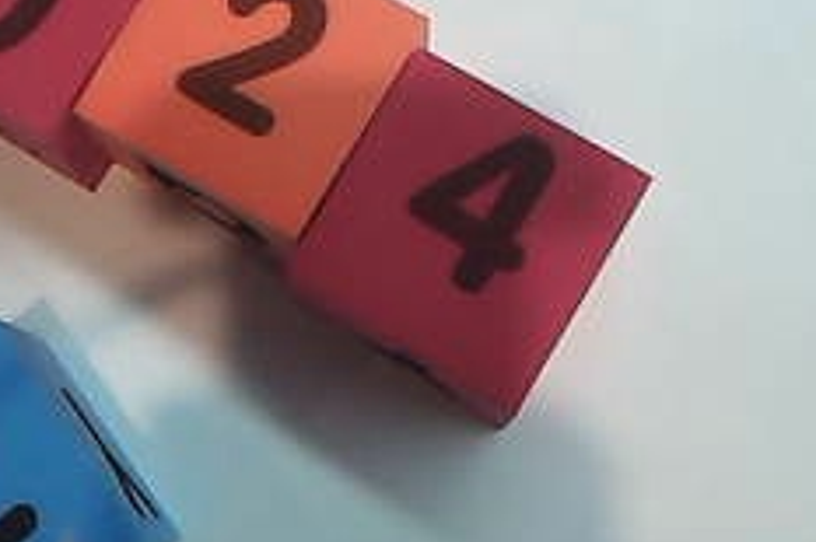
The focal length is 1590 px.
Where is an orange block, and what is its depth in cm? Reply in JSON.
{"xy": [253, 61], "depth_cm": 30.3}
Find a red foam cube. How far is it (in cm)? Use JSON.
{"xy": [471, 218], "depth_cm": 29.2}
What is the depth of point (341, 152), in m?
0.296
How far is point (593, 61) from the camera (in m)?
0.350
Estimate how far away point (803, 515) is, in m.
0.320
